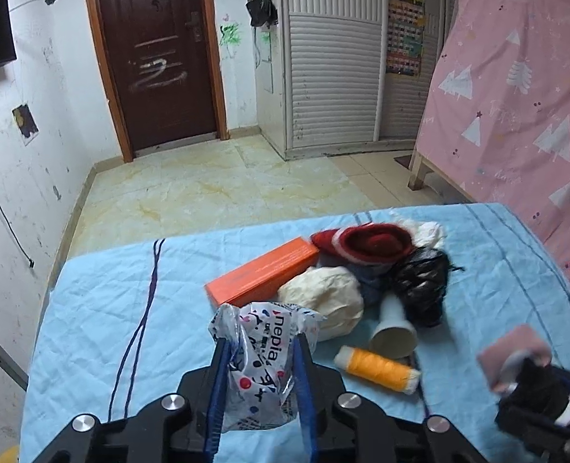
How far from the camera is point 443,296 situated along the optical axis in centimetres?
19.2

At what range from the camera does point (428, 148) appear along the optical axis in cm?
156.5

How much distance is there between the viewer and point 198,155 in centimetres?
218.5

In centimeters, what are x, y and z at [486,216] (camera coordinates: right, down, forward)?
(26.4, -2.9, 32.2)

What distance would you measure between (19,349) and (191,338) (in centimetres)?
110.0

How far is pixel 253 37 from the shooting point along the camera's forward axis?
1.845 meters

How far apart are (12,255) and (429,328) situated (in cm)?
137.5

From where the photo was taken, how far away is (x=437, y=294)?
0.189 meters

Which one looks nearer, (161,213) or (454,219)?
(454,219)

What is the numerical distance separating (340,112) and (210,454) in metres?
2.146

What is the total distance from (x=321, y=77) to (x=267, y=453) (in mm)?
1998

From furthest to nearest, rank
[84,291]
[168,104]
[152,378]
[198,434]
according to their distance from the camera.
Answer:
[168,104]
[84,291]
[152,378]
[198,434]

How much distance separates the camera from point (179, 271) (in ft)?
0.805

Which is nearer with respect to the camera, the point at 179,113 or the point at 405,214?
the point at 405,214

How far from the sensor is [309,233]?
11.29 inches

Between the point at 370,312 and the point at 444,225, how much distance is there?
0.519ft

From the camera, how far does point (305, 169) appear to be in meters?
1.971

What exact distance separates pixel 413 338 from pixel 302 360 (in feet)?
0.366

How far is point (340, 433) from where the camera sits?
64mm

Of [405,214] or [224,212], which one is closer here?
[405,214]

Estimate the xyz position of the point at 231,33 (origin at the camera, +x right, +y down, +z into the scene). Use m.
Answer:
(-0.367, -1.541, 1.882)

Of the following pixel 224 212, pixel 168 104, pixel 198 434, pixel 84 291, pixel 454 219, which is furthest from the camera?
pixel 168 104

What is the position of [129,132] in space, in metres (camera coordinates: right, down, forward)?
(-1.242, -0.856, 2.096)
